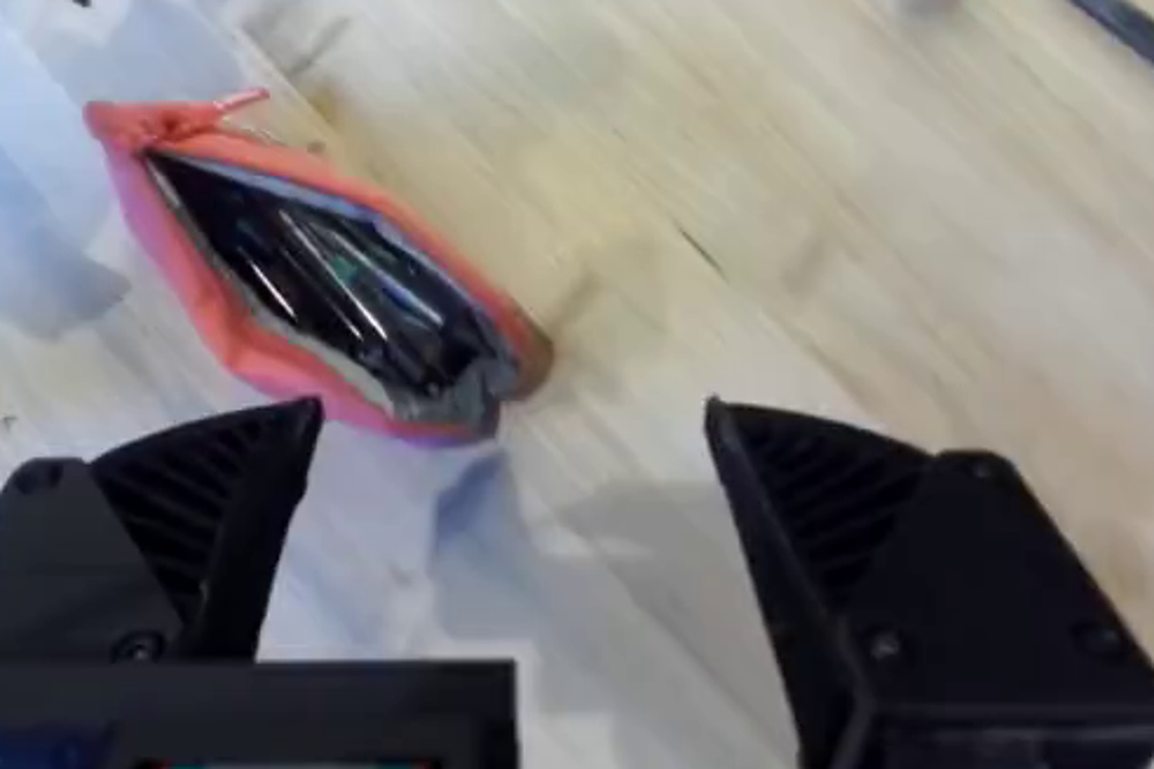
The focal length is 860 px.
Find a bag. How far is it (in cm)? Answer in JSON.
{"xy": [345, 310], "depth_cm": 39.4}
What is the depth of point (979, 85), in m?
0.408
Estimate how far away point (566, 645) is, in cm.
39.5
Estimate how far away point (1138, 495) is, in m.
0.375
